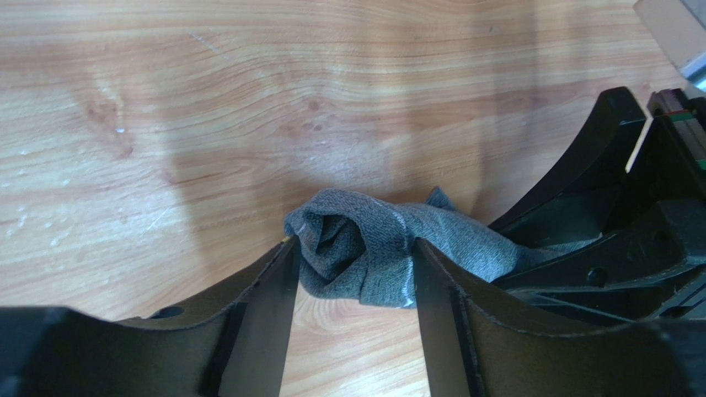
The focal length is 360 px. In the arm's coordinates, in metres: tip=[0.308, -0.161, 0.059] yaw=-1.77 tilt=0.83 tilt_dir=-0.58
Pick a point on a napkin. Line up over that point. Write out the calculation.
Napkin: pixel (364, 248)
Spot straight below the gripper: (348, 242)
Gap right in the image: about 0.007 m
Gap up in the image: about -0.003 m
Image right, in the arm's axes = (cos(yaw), sin(yaw)) = (cos(-1.77), sin(-1.77)) = (-0.198, -0.980)
Image up, in the arm's axes = (-sin(yaw), cos(yaw)) = (0.980, -0.198)
Move = gap right * image right + gap up * image up = 0.007 * (-0.198, -0.980) + (-0.003) * (0.980, -0.198) = (-0.004, -0.006) m
New position = tip + move = (0.308, -0.161) + (-0.004, -0.006) = (0.304, -0.167) m
Length of the move = sqrt((-0.004)^2 + (-0.006)^2) = 0.007 m
Already lined up (within 0.02 m)? 0.007 < 0.02, so yes
